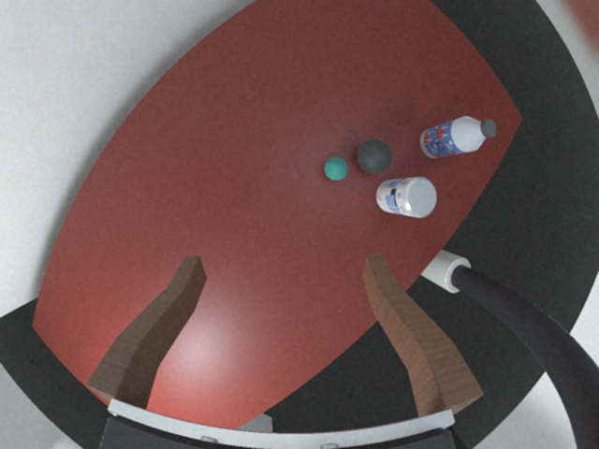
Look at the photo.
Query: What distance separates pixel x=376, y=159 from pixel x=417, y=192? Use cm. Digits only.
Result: 9
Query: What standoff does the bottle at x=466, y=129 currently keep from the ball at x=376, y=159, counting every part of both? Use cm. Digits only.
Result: 10
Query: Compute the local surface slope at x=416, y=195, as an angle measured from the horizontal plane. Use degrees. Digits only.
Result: 0
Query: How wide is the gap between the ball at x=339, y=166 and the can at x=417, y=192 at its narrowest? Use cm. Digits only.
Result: 8
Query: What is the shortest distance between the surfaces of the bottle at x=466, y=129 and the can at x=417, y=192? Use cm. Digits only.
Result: 10
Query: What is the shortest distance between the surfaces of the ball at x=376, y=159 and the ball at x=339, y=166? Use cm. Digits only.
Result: 2
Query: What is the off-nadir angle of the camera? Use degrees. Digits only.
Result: 9
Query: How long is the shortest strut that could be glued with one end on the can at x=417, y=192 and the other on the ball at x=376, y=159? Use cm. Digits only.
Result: 2
